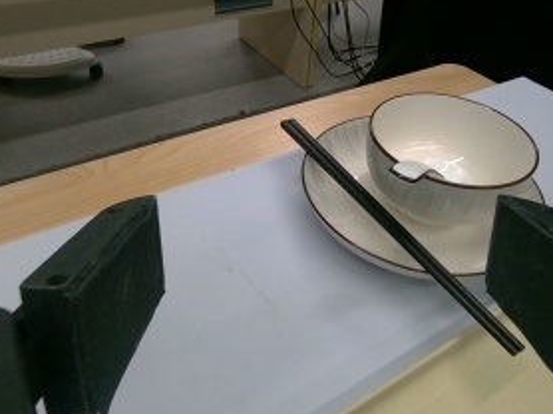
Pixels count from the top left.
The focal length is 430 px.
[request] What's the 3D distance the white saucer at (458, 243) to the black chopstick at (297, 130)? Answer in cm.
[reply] 14.9 cm.
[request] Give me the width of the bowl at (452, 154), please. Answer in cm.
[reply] 11.2 cm.
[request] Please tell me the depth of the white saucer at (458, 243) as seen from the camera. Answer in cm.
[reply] 30.8 cm.
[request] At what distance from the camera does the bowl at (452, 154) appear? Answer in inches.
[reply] 13.4 in.
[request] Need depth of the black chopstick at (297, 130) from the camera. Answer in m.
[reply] 0.349 m.
